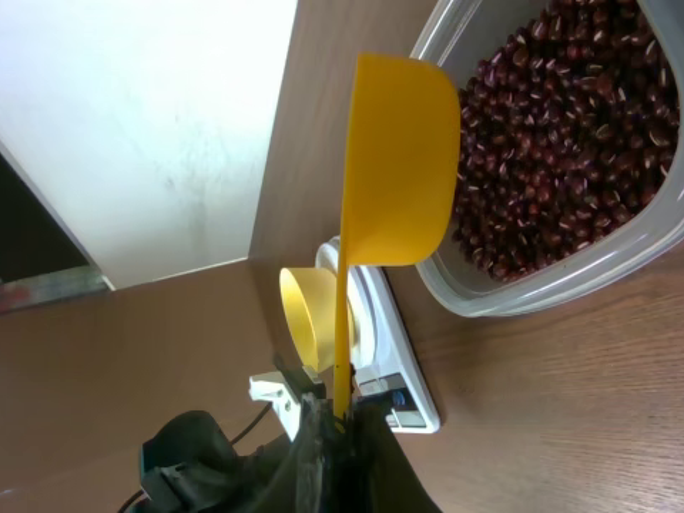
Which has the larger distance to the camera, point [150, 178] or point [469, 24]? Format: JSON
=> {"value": "point [150, 178]"}
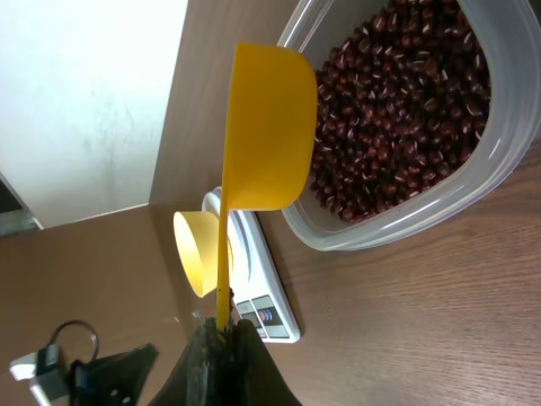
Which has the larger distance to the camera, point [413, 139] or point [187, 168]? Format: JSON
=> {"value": "point [187, 168]"}
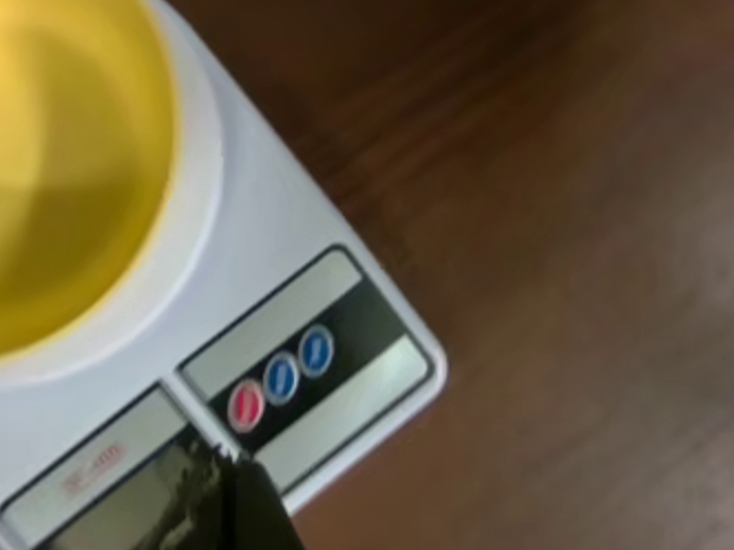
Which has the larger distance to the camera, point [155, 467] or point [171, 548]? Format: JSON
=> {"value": "point [155, 467]"}
